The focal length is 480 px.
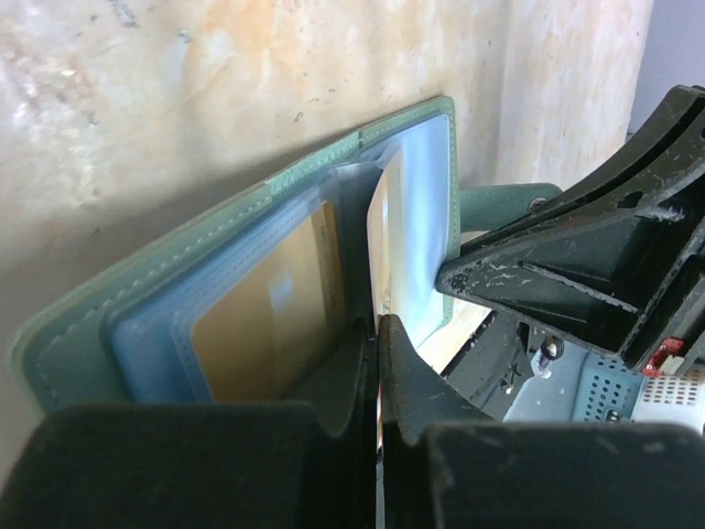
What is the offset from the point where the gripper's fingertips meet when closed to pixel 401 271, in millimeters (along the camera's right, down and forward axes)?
(10, -17, 23)

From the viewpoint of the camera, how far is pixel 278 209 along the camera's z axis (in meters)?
0.107

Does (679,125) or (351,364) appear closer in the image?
(351,364)

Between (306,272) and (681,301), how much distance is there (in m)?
0.136

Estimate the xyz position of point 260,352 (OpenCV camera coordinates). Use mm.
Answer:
(-19, 19, 102)

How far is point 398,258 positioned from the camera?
166 millimetres

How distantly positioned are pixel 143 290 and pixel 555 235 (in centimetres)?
14.8

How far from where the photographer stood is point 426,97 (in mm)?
168

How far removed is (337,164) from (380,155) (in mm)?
19

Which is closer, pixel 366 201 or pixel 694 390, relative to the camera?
pixel 366 201

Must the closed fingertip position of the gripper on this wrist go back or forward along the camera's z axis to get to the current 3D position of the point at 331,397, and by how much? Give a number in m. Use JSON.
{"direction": "back", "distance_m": 0.065}

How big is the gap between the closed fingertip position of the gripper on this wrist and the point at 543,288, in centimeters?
8.3

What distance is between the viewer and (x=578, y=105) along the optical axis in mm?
335

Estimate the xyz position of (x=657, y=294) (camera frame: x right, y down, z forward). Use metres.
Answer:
(0.113, 0.011, 0.170)

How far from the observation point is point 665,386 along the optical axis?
669 mm

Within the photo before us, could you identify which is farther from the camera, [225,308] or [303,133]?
[303,133]

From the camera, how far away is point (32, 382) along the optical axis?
0.219 ft

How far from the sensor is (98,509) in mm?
31

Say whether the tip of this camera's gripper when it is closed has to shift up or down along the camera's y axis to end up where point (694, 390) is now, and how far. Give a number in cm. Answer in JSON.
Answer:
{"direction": "down", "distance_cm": 15.8}

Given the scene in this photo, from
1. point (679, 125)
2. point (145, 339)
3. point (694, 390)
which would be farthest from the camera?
point (694, 390)

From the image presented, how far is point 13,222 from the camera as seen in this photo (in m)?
0.078

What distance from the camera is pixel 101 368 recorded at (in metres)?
0.073

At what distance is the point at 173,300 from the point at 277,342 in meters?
0.032

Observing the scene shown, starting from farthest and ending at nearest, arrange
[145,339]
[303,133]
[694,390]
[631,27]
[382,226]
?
1. [694,390]
2. [631,27]
3. [382,226]
4. [303,133]
5. [145,339]

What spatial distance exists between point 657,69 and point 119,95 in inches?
25.57

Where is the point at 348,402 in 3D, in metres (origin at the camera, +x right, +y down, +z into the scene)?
(-0.001, 0.023, 0.081)
